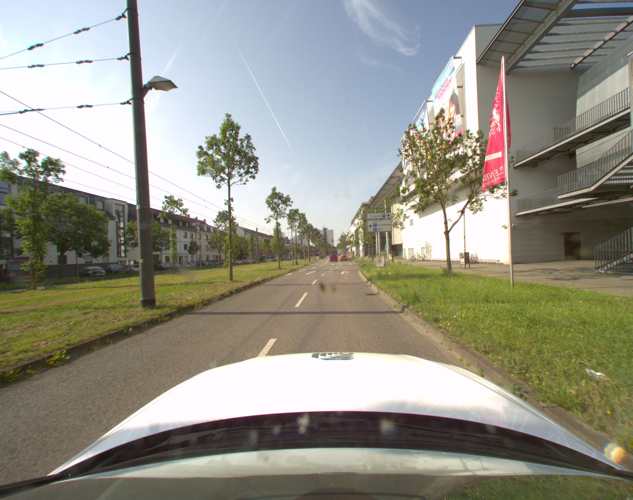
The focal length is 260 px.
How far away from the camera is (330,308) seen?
24.1 feet

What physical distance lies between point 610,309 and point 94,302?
1344 cm

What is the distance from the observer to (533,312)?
439 centimetres

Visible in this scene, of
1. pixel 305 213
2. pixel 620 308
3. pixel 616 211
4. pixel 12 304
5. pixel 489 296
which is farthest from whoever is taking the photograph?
pixel 305 213

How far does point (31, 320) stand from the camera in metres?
6.19

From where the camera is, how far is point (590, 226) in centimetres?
2036

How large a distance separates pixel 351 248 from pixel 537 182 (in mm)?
55496

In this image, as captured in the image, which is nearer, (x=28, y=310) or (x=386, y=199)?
(x=28, y=310)

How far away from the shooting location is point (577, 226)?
67.0 feet

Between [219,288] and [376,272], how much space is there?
8.90 metres

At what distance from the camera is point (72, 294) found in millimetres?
12055

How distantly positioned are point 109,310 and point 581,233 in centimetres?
3074

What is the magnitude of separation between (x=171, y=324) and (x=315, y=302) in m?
4.06

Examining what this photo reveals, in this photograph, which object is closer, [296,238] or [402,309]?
[402,309]

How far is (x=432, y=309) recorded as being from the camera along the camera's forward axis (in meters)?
5.54

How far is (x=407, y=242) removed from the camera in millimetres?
50038

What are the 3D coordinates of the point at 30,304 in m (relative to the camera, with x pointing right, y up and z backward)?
(-9.87, -1.86, -9.38)

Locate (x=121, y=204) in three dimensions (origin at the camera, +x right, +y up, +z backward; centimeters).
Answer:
(-3482, 803, -4813)

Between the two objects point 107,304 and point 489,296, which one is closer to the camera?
point 489,296

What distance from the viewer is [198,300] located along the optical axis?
27.8ft

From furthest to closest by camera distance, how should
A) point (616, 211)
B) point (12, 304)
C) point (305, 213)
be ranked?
point (305, 213)
point (616, 211)
point (12, 304)

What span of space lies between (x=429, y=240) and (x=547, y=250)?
58.7ft

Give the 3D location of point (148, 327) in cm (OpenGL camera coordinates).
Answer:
(-374, -170, -590)
